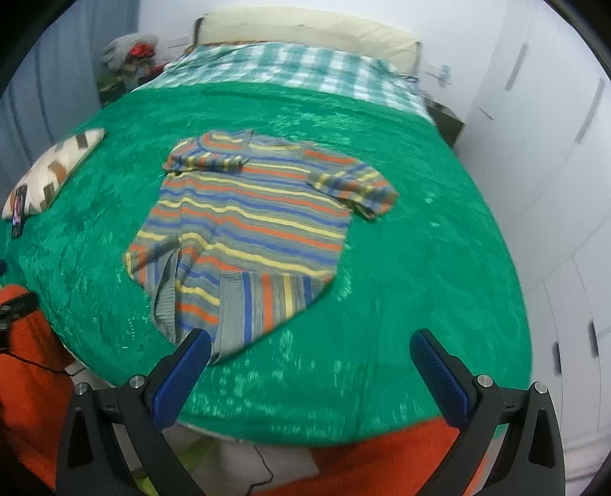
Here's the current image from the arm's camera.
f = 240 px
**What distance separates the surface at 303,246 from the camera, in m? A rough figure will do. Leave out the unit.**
0.36

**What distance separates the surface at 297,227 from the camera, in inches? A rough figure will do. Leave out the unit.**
15

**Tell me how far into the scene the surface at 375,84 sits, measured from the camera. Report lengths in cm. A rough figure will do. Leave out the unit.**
110

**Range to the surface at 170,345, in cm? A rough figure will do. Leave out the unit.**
25

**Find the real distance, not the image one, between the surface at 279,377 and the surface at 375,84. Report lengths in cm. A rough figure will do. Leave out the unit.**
156

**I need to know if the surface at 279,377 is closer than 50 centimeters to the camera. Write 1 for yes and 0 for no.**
1

